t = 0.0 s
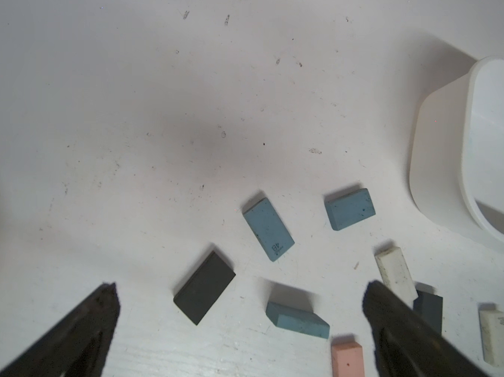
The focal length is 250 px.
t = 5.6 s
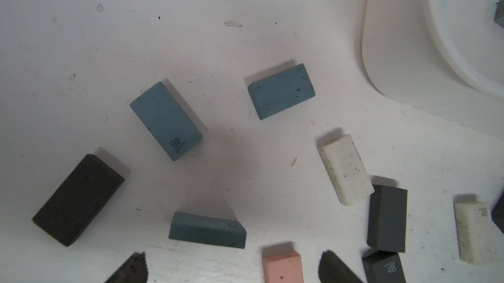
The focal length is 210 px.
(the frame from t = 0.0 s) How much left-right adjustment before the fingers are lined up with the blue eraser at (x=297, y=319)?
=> 4.6 cm right
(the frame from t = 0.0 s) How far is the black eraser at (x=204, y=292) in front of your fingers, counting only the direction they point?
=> 6.4 cm
